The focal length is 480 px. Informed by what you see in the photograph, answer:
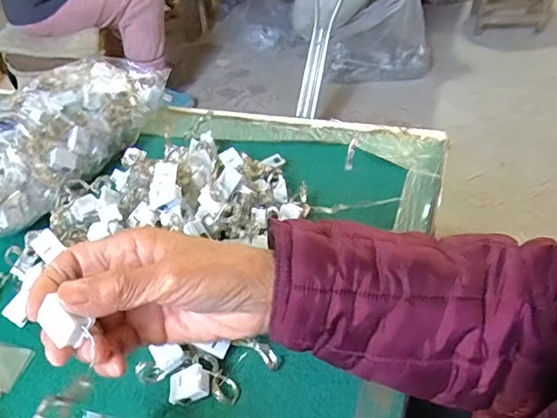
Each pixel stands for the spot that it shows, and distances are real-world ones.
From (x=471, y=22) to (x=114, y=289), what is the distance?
2616 millimetres

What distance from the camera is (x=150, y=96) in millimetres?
566

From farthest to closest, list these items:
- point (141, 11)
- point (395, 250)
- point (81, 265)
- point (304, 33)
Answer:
point (304, 33) → point (141, 11) → point (395, 250) → point (81, 265)

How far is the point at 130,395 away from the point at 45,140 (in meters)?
0.273

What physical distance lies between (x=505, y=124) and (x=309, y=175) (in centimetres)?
129.5

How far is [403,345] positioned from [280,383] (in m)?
0.094

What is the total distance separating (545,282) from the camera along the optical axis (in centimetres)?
31.6

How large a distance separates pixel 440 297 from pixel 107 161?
38.4 cm

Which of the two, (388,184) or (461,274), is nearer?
(461,274)

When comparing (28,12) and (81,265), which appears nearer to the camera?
(81,265)

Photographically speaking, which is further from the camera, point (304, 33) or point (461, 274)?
point (304, 33)

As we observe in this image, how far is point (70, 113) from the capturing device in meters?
0.498

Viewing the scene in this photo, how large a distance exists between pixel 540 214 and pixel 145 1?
125.4cm

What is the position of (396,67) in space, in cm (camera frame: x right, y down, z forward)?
(41.8, -50.5, 176.0)

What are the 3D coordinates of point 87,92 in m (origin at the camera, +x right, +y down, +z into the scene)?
(-0.209, -0.128, 0.514)

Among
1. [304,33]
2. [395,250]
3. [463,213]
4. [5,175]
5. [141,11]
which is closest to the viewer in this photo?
[395,250]

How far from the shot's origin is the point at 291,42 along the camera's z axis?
1876 mm

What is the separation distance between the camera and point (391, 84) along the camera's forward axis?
1810 millimetres

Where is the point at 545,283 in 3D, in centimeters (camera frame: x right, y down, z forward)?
(16.7, 4.7, 31.6)

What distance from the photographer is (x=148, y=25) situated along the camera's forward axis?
148.1 centimetres

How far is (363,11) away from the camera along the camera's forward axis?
1.743 meters

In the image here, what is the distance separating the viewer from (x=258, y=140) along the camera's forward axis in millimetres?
561

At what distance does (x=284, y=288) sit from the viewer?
269 millimetres
